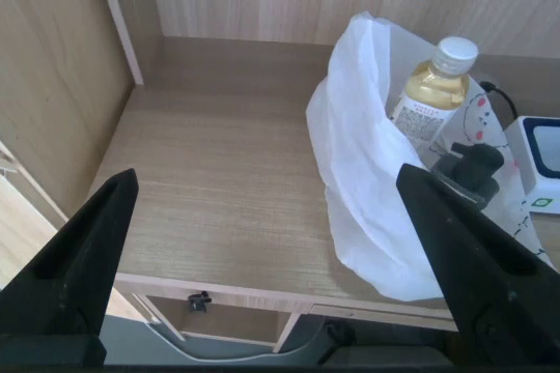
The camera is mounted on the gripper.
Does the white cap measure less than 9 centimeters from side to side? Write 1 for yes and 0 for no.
1
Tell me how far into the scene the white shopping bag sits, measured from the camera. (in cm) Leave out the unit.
37.3
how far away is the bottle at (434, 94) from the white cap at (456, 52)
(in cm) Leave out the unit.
4.5
